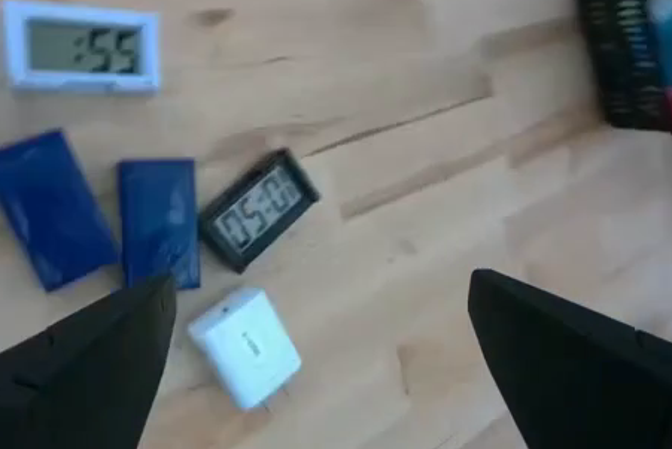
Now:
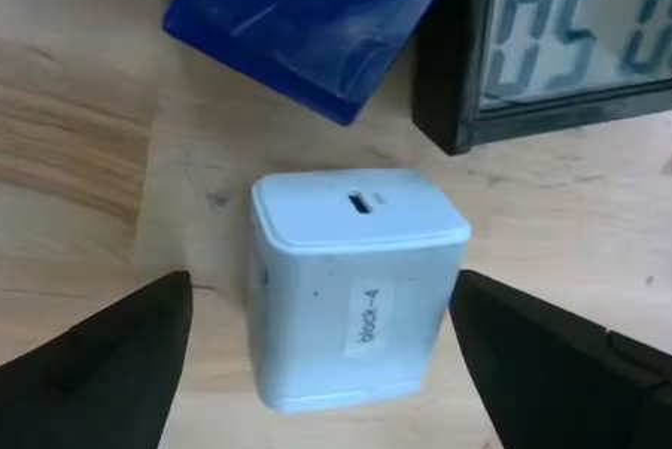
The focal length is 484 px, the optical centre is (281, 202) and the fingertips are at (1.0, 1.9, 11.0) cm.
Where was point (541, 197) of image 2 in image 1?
[303, 262]
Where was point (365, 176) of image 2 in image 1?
[224, 300]
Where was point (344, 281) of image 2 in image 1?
[230, 336]
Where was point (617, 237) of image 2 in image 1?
[354, 254]
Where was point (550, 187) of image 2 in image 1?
[303, 256]
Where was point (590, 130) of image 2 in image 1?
[298, 228]
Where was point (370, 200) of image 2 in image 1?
[228, 306]
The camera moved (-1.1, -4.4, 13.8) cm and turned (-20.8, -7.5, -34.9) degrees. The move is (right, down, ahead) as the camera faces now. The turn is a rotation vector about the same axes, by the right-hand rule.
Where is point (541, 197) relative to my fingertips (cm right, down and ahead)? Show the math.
In image 1: (303, 262)
Lens distortion: small
Corrected for the turn = (303, 262) rotated by (20.8, 7.5, 34.9) degrees = (379, 116)
Shift in x = 379 - 541 = -162 px
Pixels from centre = 379 - 281 = 98 px
Depth = (focal length · move right - pixels from centre · move ahead) / shift = (484 · (-1.1) - 98 · 13.8) / (-162) = (-532.4 - 1352.4) / (-162) = -1884.8 / (-162) = 11.6 cm
Right of the camera = (x - centre x) · depth / focal length = (541 - 281) · 11.6 / 484 = 6.2 cm
Down from the camera = (y - centre y) · depth / focal length = (197 - 202) · 11.6 / 484 = -0.1 cm
Offset = (right, down, depth) - fingertips = (6.2, -0.1, 11.6) - (1.0, 1.9, 11.0) = (5.2, -2.0, 0.6) cm
Between the fingers? no
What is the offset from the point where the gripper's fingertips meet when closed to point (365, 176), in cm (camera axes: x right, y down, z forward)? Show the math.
In image 1: (224, 300)
Lens distortion: small
Corrected for the turn = (224, 300) rotated by (20.8, 7.5, 34.9) degrees = (291, 101)
Shift in y = 101 - 176 = -75 px
Pixels from centre = 101 - 202 = -101 px
Depth = (focal length · move down - pixels from centre · move ahead) / shift = (484 · (-4.4) - (-101) · 13.8) / (-75) = (-2129.6 - (-1393.8)) / (-75) = -735.8 / (-75) = 9.8 cm
Right of the camera = (x - centre x) · depth / focal length = (365 - 281) · 9.8 / 484 = 1.7 cm
Down from the camera = (y - centre y) · depth / focal length = (176 - 202) · 9.8 / 484 = -0.5 cm
Offset = (right, down, depth) - fingertips = (1.7, -0.5, 9.8) - (1.0, 1.9, 11.0) = (0.7, -2.4, -1.2) cm
Between the fingers? no
